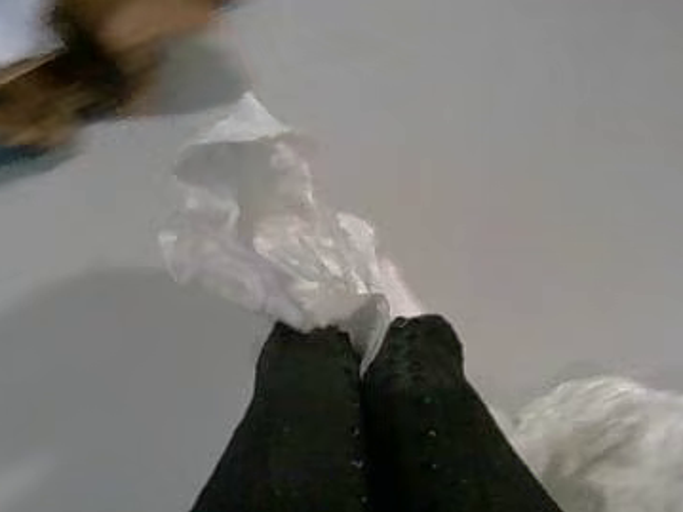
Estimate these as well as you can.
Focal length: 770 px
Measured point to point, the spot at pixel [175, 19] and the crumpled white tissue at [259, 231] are 4 inches apart.
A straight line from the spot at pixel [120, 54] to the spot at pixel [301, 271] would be 4 inches long.
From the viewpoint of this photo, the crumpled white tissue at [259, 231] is 4 inches away.
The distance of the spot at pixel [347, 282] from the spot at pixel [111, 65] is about 4 inches.
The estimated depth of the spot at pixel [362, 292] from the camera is 4 inches.
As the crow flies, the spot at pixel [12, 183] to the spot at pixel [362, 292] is 3 inches.
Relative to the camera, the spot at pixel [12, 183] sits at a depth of 6 inches.
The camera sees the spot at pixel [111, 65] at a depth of 7 inches.
